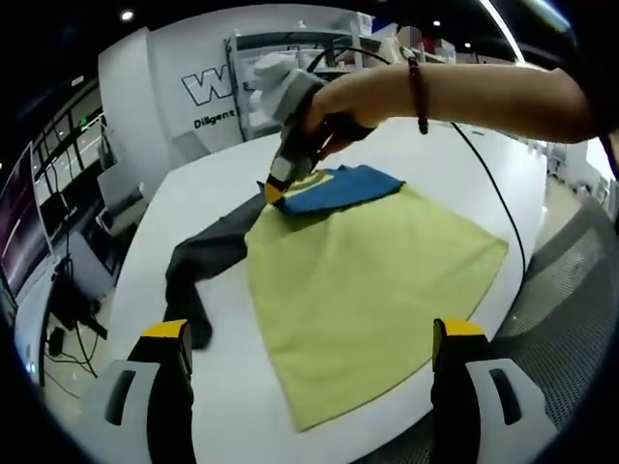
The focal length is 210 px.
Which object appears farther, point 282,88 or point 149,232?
point 149,232

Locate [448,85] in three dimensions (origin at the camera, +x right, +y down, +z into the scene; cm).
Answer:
(11.6, -12.6, 11.3)

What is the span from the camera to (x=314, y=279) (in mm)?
242

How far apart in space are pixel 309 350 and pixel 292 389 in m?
0.043

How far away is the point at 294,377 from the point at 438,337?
13.3 cm

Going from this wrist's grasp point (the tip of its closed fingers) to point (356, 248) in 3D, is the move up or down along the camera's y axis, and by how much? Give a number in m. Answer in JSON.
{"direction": "up", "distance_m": 0.027}

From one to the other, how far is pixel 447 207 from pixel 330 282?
0.886ft

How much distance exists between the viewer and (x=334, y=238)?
295 millimetres

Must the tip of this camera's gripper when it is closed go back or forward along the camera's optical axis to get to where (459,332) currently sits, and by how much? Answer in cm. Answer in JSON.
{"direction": "back", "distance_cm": 5.1}

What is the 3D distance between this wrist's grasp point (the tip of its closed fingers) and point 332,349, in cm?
8.0

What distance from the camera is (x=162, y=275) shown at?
0.277 m

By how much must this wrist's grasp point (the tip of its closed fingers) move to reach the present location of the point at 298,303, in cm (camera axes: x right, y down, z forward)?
(-1.4, 2.9, 9.4)

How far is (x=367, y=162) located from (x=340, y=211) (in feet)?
0.837

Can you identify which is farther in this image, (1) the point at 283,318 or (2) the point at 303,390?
(1) the point at 283,318

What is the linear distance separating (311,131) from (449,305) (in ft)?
0.811

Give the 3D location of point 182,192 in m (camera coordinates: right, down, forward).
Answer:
(-0.428, -0.128, 0.563)

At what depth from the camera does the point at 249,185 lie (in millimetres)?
501

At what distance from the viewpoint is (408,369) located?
141 mm

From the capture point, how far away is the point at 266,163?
24.40 inches

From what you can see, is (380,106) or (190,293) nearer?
(380,106)

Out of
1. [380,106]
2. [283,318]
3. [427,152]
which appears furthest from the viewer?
[427,152]

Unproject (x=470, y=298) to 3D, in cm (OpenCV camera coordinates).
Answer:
(18.6, 7.9, 18.1)

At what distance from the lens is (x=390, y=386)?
0.436ft

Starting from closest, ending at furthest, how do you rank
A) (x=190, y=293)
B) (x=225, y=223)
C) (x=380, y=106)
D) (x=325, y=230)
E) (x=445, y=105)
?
(x=445, y=105), (x=380, y=106), (x=190, y=293), (x=325, y=230), (x=225, y=223)

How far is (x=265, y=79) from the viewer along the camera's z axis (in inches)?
6.65

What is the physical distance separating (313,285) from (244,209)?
0.240m

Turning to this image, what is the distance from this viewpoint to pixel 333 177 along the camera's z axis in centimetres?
45.3
